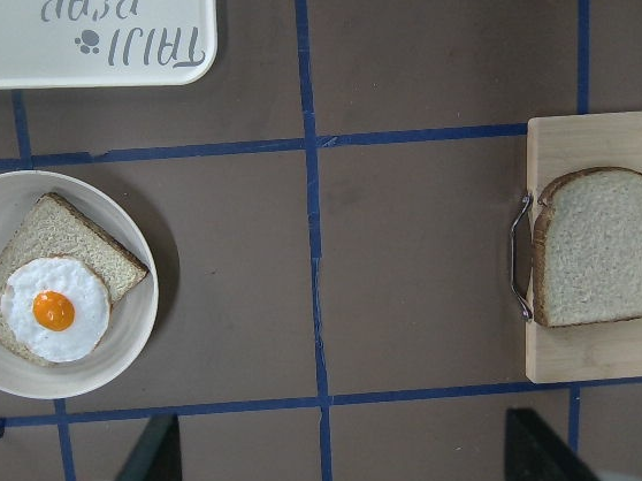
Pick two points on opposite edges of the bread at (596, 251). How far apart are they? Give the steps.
Actual size ≈ 13.2 cm
Endpoints: (594, 168), (598, 321)
Apparent size = √((598 − 594)² + (321 − 168)²) = 153 px
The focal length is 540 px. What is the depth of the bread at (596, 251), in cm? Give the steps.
Depth = focal length × actual size / apparent size = 540 × 13.2 / 153 = 46.6 cm
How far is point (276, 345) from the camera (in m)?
0.49
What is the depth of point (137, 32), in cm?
44.1
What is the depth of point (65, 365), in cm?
47.7
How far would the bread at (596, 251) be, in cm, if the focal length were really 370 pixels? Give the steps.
Depth = focal length × actual size / apparent size = 370 × 13.2 / 153 = 31.9 cm
